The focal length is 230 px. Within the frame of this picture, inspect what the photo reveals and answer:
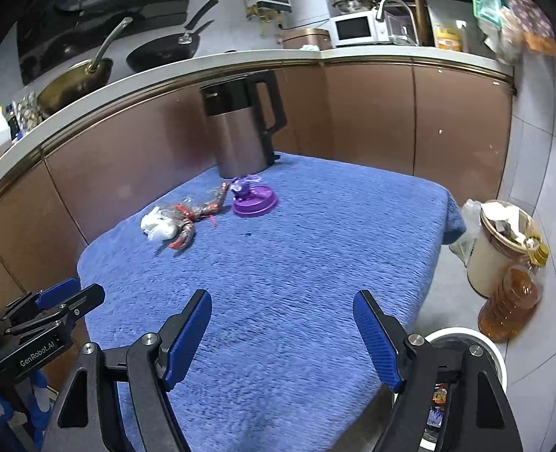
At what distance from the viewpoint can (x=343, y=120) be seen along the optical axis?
1031 millimetres

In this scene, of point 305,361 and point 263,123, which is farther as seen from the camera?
point 263,123

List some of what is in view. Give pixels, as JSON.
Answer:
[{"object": "full bin", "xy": [499, 236]}, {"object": "oil bottle", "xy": [510, 299]}]

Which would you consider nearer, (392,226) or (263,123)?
(392,226)

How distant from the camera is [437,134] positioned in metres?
0.742

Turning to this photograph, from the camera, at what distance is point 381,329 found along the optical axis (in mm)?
75

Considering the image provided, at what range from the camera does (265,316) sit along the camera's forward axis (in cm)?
21.6

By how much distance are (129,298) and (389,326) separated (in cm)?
32.9

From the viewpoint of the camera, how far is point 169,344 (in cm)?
6.6

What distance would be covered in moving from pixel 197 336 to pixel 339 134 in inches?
46.91

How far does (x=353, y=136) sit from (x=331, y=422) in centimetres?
115.3

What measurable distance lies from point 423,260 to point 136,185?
62.0cm

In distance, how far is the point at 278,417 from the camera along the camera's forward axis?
13.1 cm

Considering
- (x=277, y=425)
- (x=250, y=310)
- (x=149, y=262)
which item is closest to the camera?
(x=277, y=425)

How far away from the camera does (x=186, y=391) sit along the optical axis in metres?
0.156

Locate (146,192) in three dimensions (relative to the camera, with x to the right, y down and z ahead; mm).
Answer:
(-347, -90, 530)

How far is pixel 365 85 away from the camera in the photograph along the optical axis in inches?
33.10

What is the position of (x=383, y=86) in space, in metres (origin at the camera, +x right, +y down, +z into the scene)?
(0.458, -0.617, 0.790)
